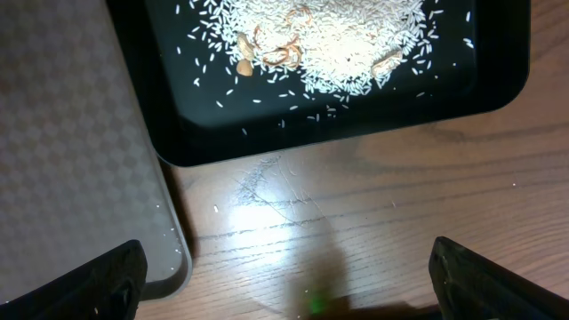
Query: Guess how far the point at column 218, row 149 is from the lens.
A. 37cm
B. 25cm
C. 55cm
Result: B
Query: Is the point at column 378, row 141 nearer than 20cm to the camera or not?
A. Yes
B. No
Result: B
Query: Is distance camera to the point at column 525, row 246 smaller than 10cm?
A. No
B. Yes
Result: A
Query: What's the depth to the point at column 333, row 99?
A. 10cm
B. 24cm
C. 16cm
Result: B
